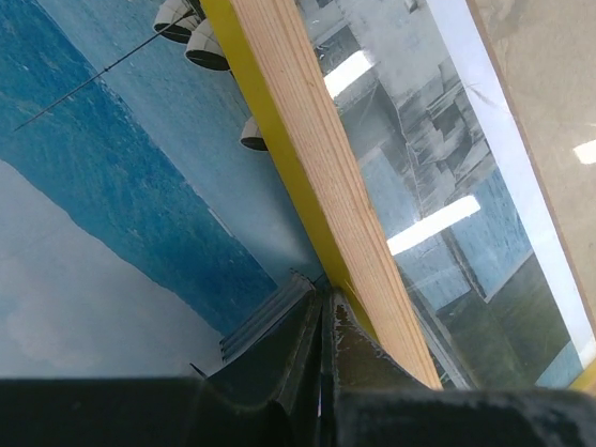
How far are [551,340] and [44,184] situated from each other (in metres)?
0.220

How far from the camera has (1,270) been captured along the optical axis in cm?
11.5

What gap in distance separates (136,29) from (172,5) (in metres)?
0.011

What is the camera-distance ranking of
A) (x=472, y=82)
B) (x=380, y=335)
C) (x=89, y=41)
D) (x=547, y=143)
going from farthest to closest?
(x=547, y=143)
(x=472, y=82)
(x=380, y=335)
(x=89, y=41)

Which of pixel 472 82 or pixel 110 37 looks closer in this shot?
pixel 110 37

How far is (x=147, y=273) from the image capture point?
0.422 ft

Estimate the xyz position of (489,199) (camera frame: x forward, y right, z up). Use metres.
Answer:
(0.175, 0.076, 0.010)

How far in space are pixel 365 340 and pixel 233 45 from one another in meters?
0.075

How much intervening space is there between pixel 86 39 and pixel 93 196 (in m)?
0.037

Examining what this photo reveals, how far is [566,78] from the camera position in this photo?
0.603 ft

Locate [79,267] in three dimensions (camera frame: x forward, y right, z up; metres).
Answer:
(0.122, -0.054, -0.011)

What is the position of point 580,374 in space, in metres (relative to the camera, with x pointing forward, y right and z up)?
(0.230, 0.151, -0.081)

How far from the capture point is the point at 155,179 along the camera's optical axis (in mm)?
124

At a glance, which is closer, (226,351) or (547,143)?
(226,351)

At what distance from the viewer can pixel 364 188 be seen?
12.5cm

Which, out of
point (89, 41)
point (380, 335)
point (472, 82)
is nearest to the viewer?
point (89, 41)

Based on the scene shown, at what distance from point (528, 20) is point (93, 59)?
0.502 feet

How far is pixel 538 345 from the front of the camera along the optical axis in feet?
0.691

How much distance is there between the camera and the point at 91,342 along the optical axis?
0.127 metres

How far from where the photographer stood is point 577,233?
210 millimetres

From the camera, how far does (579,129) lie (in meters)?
0.195

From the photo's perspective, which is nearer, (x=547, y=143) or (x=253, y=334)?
(x=253, y=334)

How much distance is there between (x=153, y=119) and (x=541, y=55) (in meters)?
0.151
